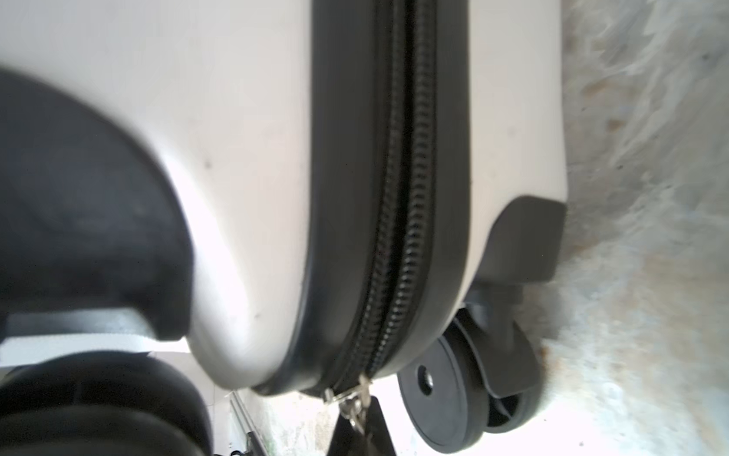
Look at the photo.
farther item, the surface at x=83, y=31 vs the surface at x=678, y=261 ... surface at x=678, y=261
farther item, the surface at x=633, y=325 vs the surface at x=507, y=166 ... surface at x=633, y=325
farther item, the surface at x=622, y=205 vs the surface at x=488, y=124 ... surface at x=622, y=205
